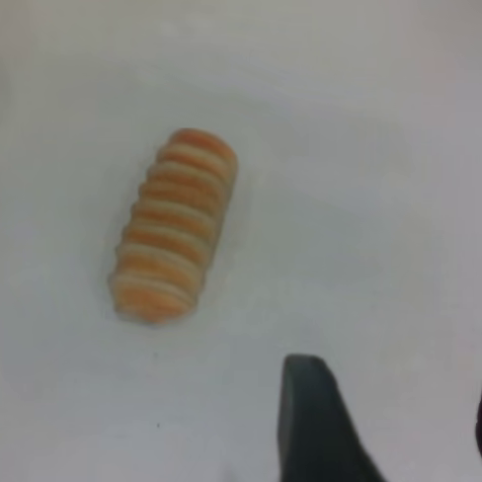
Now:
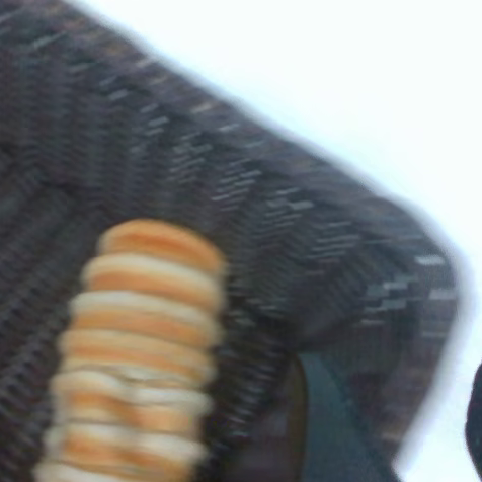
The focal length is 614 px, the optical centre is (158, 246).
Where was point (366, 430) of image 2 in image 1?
on the gripper
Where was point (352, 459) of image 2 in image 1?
on the gripper
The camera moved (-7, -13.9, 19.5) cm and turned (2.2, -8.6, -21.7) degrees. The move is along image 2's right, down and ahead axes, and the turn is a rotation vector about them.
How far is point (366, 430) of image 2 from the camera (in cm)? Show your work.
In image 1: it moves with the camera, so can't triangulate
Depth by eye: about 9.7 cm
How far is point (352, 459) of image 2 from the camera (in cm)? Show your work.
In image 1: it moves with the camera, so can't triangulate
Depth by eye: about 8.8 cm
